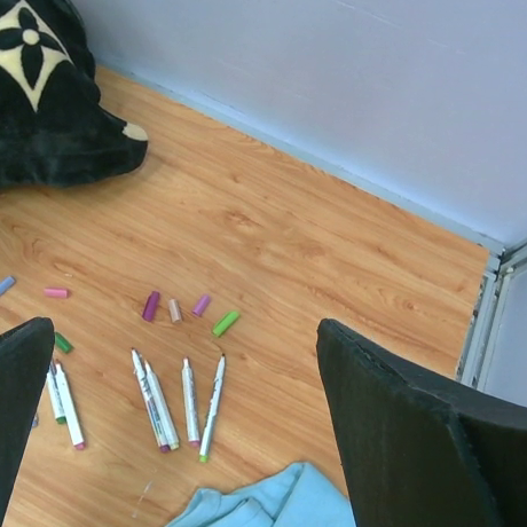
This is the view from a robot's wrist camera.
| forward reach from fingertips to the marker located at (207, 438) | 0.111 meters |
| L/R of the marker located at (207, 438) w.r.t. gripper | right |
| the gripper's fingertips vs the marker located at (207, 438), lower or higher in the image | higher |
